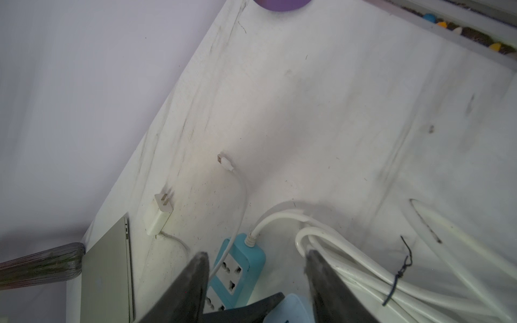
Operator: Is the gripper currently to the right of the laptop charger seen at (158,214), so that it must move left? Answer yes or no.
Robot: Yes.
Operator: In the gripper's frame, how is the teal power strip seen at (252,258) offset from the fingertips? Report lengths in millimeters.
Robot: The fingertips will meet the teal power strip seen at (252,258) after a gripper-frame move of 5 mm to the left, 107 mm down and 79 mm forward.
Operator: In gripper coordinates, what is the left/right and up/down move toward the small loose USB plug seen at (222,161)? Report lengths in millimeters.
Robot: Move the gripper 55 mm to the left and 46 mm down.
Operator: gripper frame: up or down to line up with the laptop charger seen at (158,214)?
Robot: In gripper coordinates, pointing straight at the laptop charger seen at (158,214) requires the gripper to move down.
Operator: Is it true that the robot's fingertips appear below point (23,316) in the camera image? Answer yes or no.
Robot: No.
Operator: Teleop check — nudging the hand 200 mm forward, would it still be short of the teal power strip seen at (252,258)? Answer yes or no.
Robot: No.
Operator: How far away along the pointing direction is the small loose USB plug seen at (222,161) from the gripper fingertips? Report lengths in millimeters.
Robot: 196 mm along the approach axis.
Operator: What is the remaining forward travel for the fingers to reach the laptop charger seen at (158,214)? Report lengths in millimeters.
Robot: About 194 mm.
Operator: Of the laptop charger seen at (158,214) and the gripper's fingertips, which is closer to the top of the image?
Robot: The laptop charger seen at (158,214) is closer to the top edge than the gripper's fingertips.
